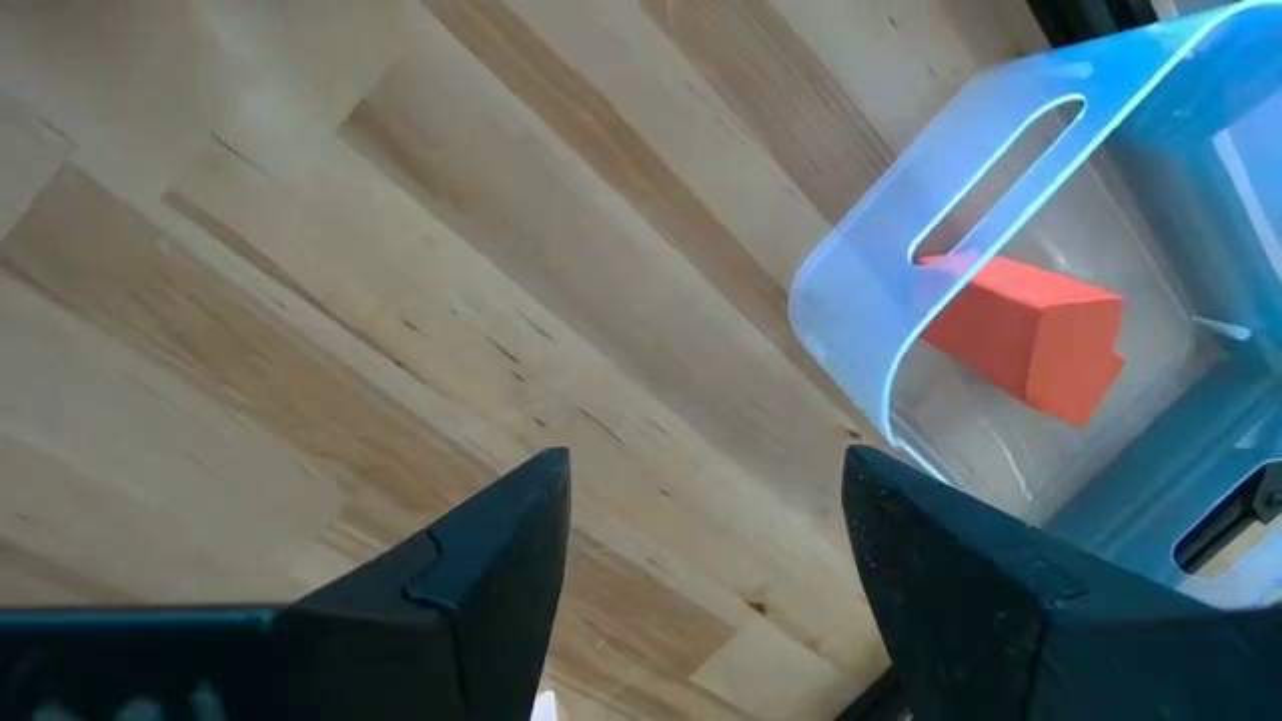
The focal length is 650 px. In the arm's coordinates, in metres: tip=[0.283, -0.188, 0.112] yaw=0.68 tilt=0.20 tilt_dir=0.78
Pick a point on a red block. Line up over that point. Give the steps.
Red block: at (1026, 327)
Where the gripper would land: (615, 296)
Error right in the image ≈ 0.121 m
Error up in the image ≈ -0.003 m
Image right, in the arm's axes = (cos(yaw), sin(yaw)) = (cos(0.68), sin(0.68)) = (0.778, 0.629)
Image up, in the arm's axes = (-sin(yaw), cos(yaw)) = (-0.629, 0.778)
Move = error right · image right + error up · image up = 0.121 · (0.778, 0.629) + (-0.003) · (-0.629, 0.778) = (0.096, 0.074) m
Target = tip + move = (0.283, -0.188) + (0.096, 0.074) = (0.379, -0.114) m
Length of the move = √(0.096² + 0.074²) = 0.121 m
Lined up already (within 0.02 m)? 0.121 ≥ 0.02, so no
